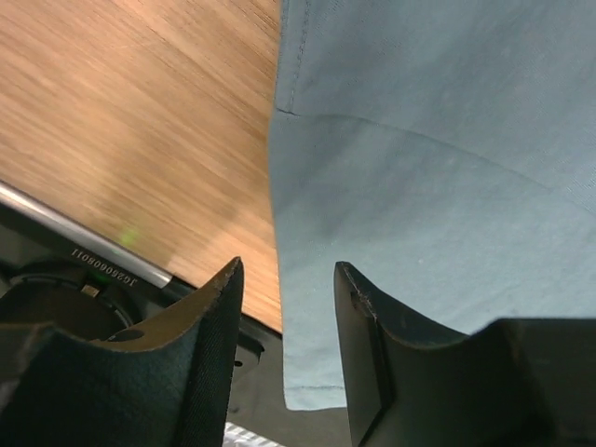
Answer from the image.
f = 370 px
Looking at this frame, should the TCP go left to align with the cloth @ <433, 129>? Return a boolean.

False

how far do the fingers have to go forward to get to the cloth @ <433, 129>
Measure in cm. A rough figure will do.

3 centimeters.

